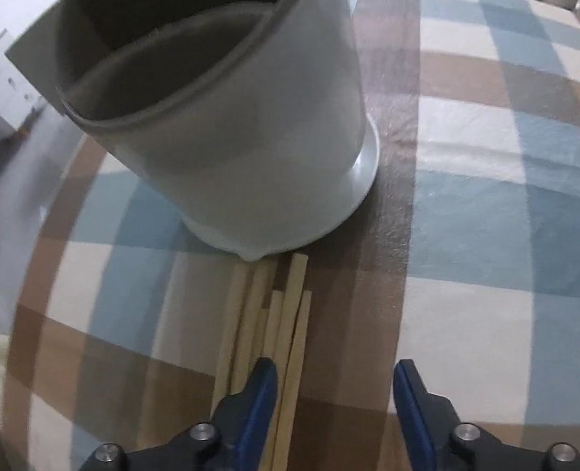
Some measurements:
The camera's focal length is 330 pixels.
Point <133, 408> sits 0.151 m from the camera.
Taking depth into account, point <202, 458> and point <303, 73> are 0.103 m apart.
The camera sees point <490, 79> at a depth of 0.185 m.
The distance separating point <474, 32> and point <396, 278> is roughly 0.235 m.
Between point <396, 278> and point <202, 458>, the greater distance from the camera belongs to point <396, 278>.
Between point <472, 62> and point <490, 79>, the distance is 0.022 m.
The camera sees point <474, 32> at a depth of 0.215 m.
